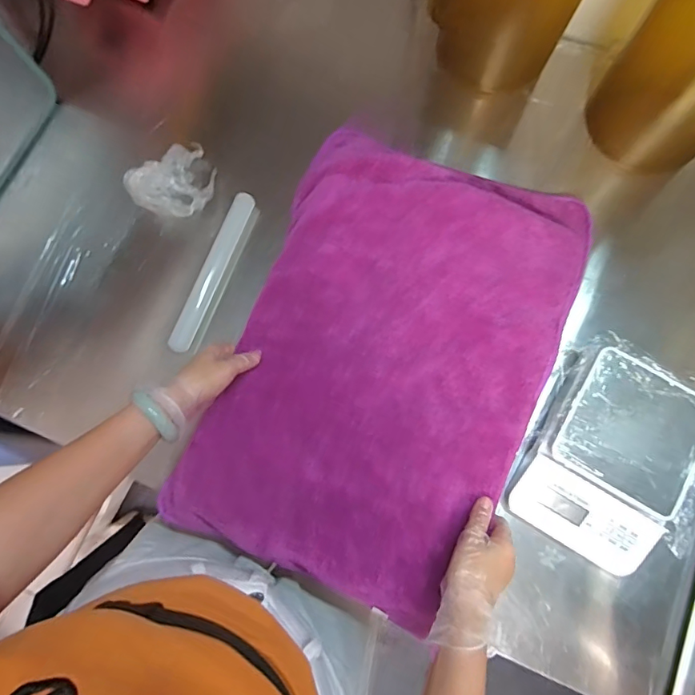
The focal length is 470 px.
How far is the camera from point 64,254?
2.093 feet

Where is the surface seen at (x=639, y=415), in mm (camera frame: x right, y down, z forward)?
(332, 77, 539)

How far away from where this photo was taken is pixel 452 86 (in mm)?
718

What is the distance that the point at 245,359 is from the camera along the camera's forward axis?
542 millimetres

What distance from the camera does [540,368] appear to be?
1.870ft

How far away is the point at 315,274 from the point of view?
0.584 m

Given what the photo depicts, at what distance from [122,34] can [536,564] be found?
96.5 centimetres

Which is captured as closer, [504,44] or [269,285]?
[269,285]

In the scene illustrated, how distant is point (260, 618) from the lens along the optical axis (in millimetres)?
435

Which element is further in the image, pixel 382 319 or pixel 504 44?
pixel 504 44

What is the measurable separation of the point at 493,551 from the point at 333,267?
36.4 cm

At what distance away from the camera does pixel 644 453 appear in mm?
530

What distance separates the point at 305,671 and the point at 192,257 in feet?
1.751

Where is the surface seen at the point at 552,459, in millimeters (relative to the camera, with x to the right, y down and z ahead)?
(232, 128, 538)

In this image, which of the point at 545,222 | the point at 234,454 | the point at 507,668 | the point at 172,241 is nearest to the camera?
the point at 234,454

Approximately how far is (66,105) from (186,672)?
30.34 inches

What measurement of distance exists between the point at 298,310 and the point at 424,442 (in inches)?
8.53

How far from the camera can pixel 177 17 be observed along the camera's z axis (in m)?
0.754

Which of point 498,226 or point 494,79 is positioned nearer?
point 498,226

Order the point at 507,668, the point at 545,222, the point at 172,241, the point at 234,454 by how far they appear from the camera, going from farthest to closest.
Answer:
the point at 507,668, the point at 172,241, the point at 545,222, the point at 234,454

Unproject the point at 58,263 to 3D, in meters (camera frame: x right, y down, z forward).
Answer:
(-0.388, -0.113, 0.636)

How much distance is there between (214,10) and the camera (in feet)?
2.497

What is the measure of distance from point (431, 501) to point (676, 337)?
629mm
